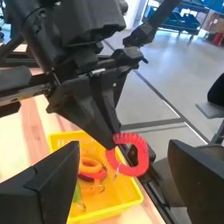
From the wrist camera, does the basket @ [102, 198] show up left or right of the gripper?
left

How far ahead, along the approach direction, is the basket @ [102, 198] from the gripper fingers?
0.164m

